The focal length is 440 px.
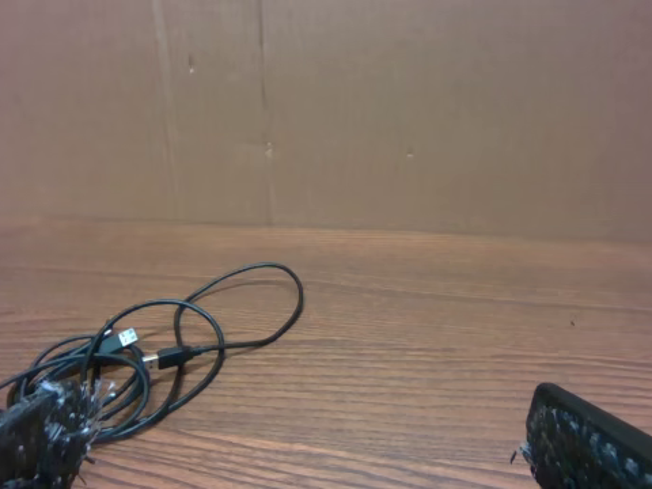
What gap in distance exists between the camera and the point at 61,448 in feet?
0.270

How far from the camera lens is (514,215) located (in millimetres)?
602

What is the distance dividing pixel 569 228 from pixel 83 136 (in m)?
0.705

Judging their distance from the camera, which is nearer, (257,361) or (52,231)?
(257,361)

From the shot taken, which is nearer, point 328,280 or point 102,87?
point 328,280

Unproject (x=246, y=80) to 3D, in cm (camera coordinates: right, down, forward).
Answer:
(-10.5, -21.7, 57.9)

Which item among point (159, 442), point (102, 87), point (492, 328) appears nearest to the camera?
point (159, 442)

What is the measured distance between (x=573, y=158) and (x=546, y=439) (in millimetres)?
563

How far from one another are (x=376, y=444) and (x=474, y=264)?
0.990 ft

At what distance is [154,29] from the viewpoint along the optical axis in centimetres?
56.7

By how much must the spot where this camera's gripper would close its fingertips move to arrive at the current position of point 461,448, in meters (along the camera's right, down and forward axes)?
(0.095, 0.106, 0.209)

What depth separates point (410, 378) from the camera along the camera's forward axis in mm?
365

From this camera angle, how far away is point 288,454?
300 millimetres

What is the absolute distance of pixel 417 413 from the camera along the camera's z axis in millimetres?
332

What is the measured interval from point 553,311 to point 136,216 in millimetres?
590

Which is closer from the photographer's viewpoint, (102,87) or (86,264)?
(86,264)

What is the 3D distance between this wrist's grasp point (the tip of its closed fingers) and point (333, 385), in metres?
0.276

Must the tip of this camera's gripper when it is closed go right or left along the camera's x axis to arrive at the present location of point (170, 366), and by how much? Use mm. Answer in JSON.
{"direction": "left", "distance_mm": 126}

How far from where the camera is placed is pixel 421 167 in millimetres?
594

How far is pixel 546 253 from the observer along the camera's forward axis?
0.569 m

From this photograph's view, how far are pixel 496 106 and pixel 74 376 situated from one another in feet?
1.782

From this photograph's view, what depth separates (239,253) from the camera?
1.898 feet

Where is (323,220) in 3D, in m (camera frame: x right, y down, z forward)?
(-0.003, -0.035, 0.645)

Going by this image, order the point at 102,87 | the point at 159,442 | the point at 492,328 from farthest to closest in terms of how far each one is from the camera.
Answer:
the point at 102,87 → the point at 492,328 → the point at 159,442

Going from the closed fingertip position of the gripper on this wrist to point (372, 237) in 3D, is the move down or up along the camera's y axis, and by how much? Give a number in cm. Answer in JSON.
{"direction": "up", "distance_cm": 4.5}

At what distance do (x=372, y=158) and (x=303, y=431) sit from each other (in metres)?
0.385

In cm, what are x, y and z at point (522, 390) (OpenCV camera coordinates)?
(15.5, 11.6, 35.2)
